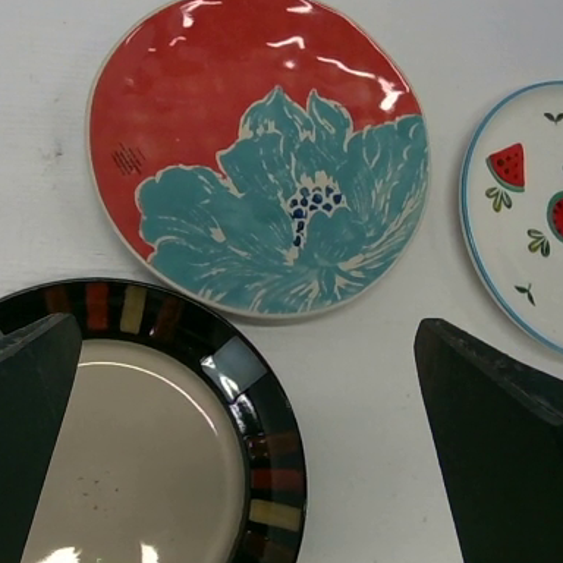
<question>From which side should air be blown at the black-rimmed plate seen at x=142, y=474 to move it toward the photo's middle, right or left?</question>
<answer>left</answer>
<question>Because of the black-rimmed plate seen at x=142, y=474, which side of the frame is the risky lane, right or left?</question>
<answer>left</answer>
